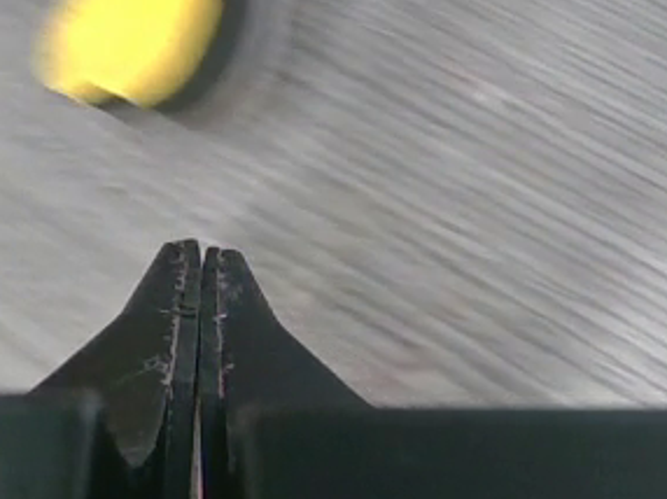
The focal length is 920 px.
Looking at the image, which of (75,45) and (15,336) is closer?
(75,45)

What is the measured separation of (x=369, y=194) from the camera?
0.640 ft

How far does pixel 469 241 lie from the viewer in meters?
0.193

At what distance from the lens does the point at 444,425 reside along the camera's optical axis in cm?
3.6

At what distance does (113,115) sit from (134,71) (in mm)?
73

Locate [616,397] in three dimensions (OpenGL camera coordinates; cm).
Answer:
(5.5, -2.8, -18.9)

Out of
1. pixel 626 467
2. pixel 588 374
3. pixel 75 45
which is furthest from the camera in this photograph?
pixel 588 374

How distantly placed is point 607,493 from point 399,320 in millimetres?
157

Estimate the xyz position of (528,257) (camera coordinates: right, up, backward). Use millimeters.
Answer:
(39, -1, -192)

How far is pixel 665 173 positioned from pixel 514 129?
1.22 inches

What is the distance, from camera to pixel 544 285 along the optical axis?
7.56 inches

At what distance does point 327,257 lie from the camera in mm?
194

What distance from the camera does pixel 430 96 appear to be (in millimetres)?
196

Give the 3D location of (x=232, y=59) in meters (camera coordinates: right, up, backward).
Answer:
(-0.015, 0.029, -0.136)

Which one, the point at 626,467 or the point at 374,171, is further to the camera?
the point at 374,171

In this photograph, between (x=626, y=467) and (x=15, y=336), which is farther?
(x=15, y=336)

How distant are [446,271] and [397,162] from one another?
2.5 cm

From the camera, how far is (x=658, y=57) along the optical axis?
0.195 meters

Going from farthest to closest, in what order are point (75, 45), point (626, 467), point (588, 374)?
point (588, 374)
point (75, 45)
point (626, 467)

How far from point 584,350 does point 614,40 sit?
64 mm

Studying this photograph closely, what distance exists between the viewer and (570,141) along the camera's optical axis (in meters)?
0.194

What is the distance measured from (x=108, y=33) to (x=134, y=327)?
0.053 meters

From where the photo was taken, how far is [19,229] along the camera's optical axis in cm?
19.8
